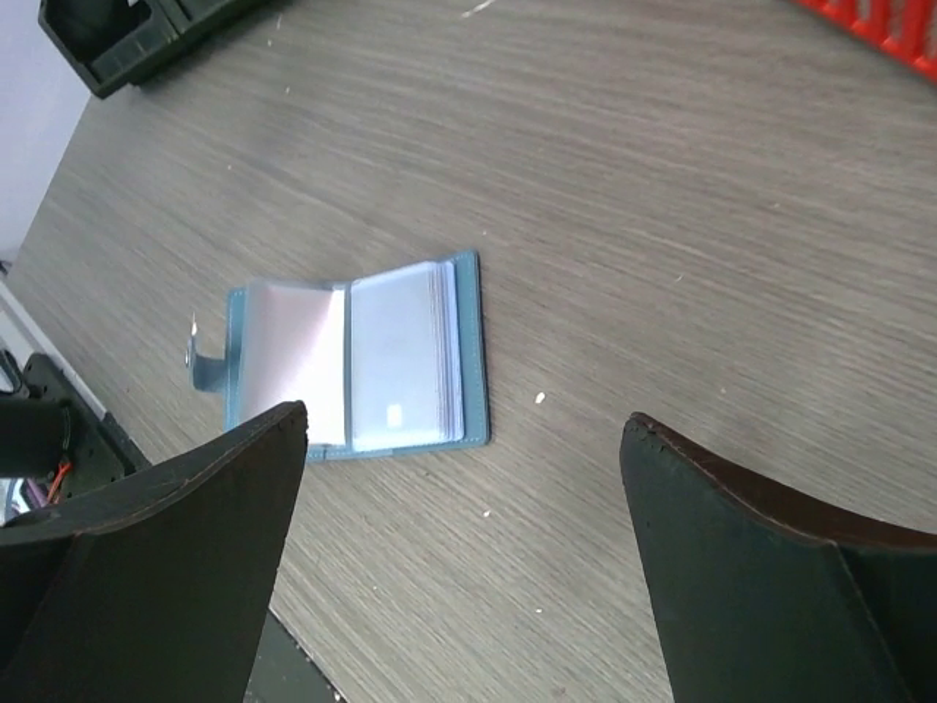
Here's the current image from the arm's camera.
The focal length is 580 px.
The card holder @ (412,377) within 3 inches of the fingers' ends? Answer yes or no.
No.
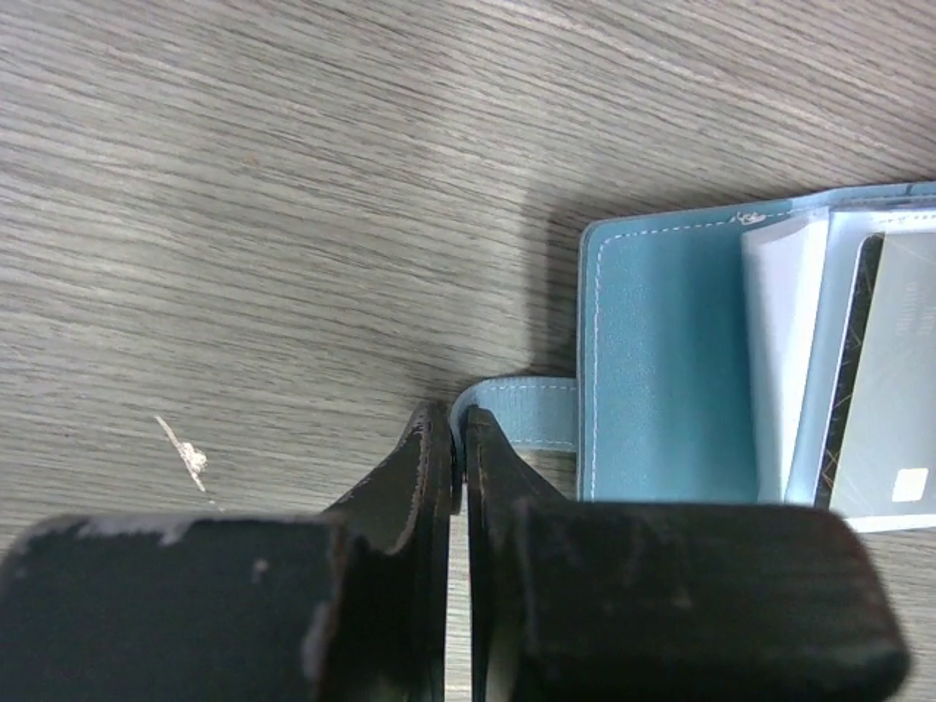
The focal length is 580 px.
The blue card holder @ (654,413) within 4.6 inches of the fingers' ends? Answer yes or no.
Yes.
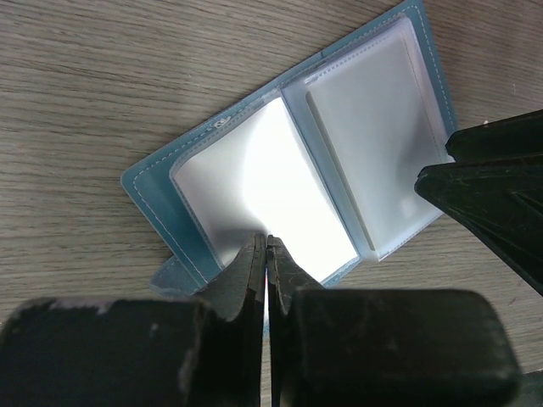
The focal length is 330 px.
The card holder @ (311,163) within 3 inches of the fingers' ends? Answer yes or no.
Yes.
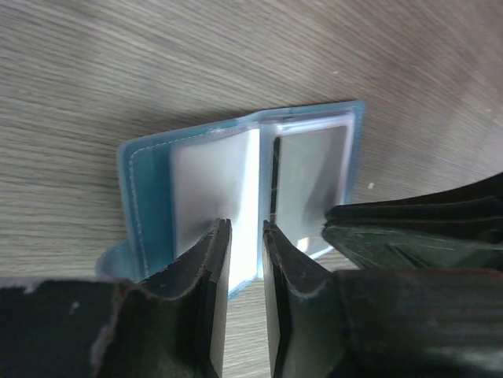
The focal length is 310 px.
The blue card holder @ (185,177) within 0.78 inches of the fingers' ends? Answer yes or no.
No.
